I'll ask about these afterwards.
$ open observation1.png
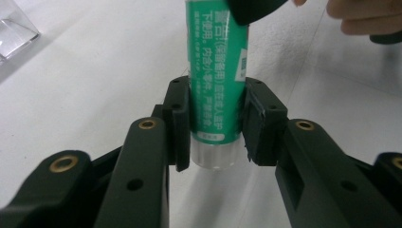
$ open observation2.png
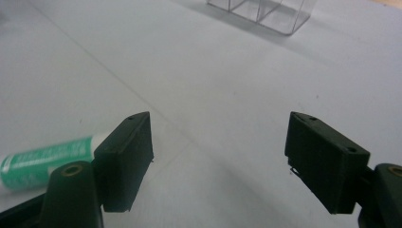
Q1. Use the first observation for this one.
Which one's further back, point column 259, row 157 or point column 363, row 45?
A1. Point column 363, row 45

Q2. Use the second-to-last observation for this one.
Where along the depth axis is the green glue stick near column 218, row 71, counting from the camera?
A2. 86 mm

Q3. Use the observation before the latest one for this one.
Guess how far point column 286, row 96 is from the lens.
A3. 173 mm

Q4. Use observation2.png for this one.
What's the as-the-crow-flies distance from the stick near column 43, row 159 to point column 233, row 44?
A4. 201 mm

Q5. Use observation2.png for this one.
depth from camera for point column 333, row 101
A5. 181 mm

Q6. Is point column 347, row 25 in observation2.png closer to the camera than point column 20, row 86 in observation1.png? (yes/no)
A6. No

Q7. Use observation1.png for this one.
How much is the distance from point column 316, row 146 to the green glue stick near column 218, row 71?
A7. 45 mm

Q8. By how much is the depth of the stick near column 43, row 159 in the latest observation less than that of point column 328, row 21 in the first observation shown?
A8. 90 mm

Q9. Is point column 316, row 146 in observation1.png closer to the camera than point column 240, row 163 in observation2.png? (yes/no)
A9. Yes

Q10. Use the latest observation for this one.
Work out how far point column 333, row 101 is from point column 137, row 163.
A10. 176 mm

